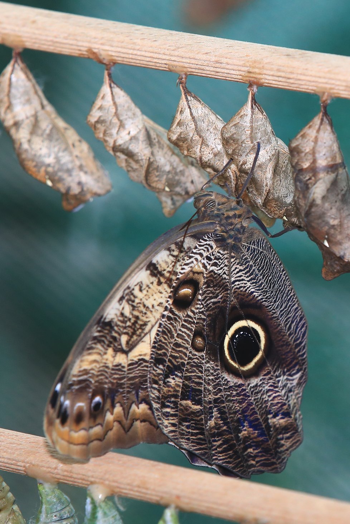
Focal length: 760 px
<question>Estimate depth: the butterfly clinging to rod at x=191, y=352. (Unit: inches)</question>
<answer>Roughly 7.7 in from the viewpoint.</answer>
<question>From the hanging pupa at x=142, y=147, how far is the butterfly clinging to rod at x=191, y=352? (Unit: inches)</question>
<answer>Straight line: 2.2 in.</answer>
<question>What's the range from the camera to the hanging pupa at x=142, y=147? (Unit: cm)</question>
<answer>Roughly 20.3 cm from the viewpoint.</answer>
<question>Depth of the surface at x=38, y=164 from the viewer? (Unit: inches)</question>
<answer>Roughly 8.0 in.</answer>
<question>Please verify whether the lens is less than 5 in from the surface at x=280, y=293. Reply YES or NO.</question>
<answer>NO</answer>
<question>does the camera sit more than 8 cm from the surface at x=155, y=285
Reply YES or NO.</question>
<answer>YES</answer>
